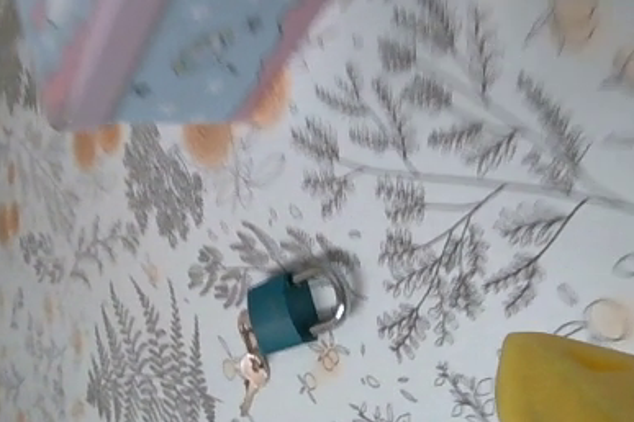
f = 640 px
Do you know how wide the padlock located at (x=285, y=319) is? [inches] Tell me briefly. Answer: 0.9 inches wide.
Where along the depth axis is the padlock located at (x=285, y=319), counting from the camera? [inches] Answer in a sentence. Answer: It's roughly 8.3 inches from the lens.
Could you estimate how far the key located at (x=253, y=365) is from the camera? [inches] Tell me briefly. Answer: 9.7 inches, roughly.
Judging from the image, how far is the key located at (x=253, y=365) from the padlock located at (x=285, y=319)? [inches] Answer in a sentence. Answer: That's roughly 1.8 inches.
